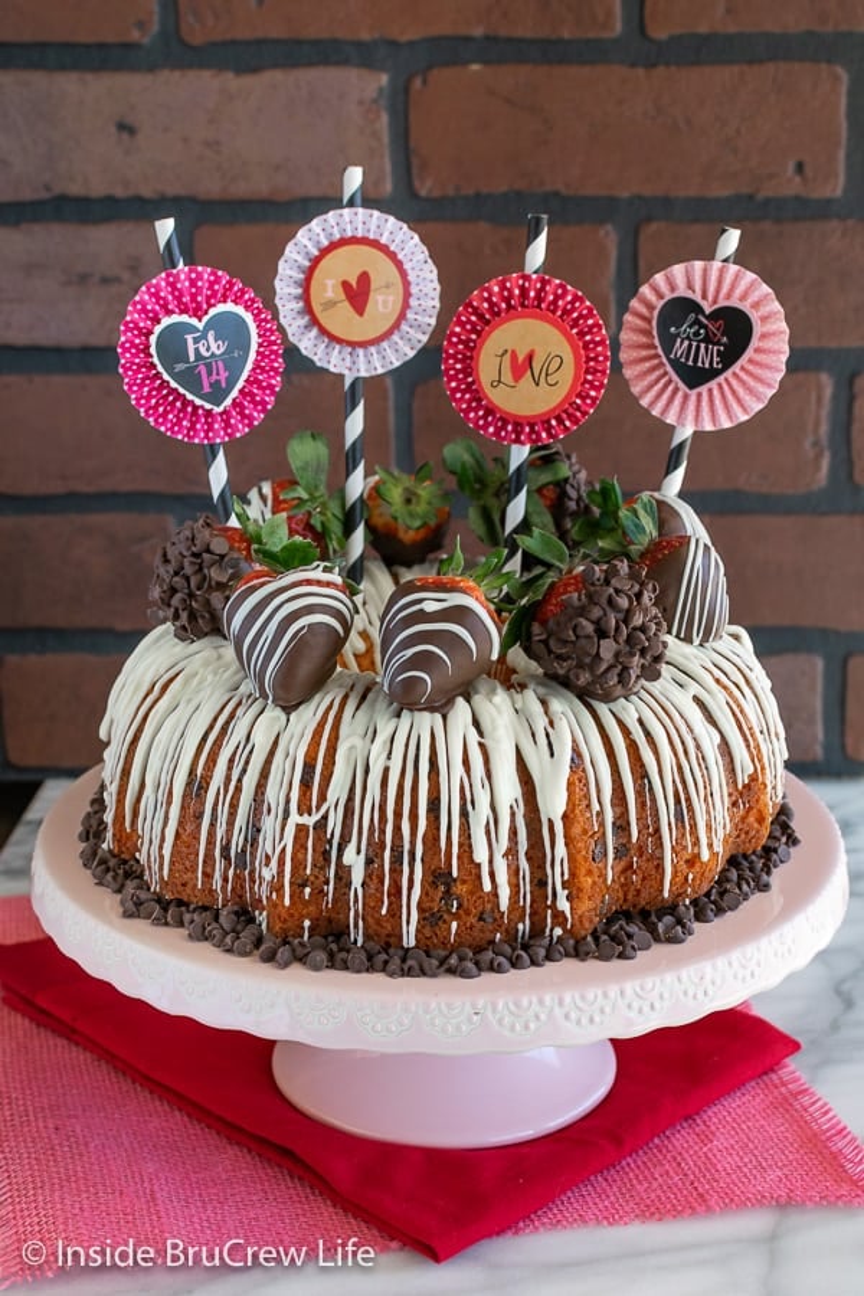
- Estimate depth: the paper straw near column 354, row 429.
- Approx. 0.848 meters
- how wide the paper straw near column 354, row 429 is?
- Approx. 0.006 meters
- What's the real length of the cake stand near column 448, row 1023, longest dimension?
- Approx. 0.264 meters
- The pink rosette with heart near column 200, row 354 less wide than 0.11 meters? Return a boolean.
- True
- What's the real length of the bundt cake near column 437, row 786, longest dimension?
- Approx. 0.236 meters
- Could you work out the distance between the bundt cake near column 437, row 786 and the paper straw near column 354, row 429?
- Approx. 0.179 meters
